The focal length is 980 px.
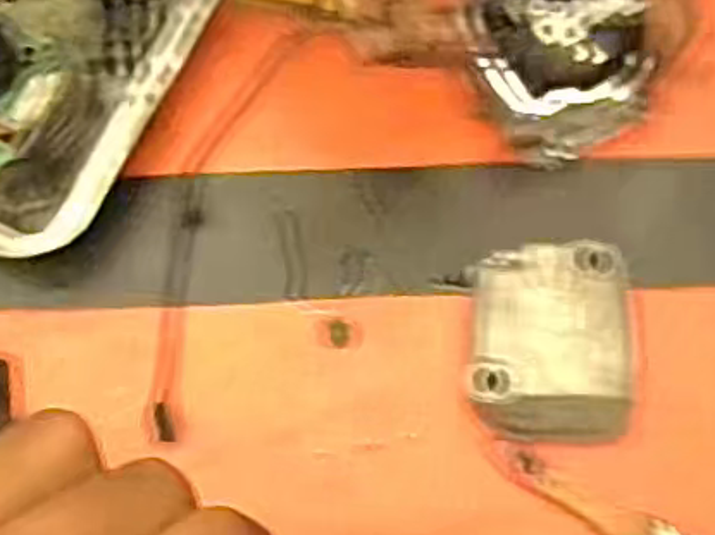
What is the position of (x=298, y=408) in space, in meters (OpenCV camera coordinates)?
(-0.038, 0.091, 0.634)

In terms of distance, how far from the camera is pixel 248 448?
0.628m

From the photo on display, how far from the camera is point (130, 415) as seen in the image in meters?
0.622

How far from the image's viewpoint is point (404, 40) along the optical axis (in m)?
0.537

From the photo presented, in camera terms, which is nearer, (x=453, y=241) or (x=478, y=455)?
(x=478, y=455)

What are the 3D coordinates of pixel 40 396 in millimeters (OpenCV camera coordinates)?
(-205, 84, 636)

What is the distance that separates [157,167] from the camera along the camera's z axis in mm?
667

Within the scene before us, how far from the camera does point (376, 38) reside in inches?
20.88

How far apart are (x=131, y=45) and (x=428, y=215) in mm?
244

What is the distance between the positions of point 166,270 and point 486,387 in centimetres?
23.5

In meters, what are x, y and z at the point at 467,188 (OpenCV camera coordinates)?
(0.077, -0.056, 0.686)

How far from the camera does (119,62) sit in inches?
27.40

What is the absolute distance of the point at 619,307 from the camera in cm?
59.1

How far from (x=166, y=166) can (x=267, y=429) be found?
0.193 metres

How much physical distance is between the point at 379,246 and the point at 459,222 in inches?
2.29

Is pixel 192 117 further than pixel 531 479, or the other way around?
pixel 192 117

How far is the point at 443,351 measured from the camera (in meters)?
0.627

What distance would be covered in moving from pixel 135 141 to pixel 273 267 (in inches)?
4.92

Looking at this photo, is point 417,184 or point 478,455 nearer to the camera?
point 478,455

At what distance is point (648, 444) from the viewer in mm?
641

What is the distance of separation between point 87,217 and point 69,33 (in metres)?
0.174
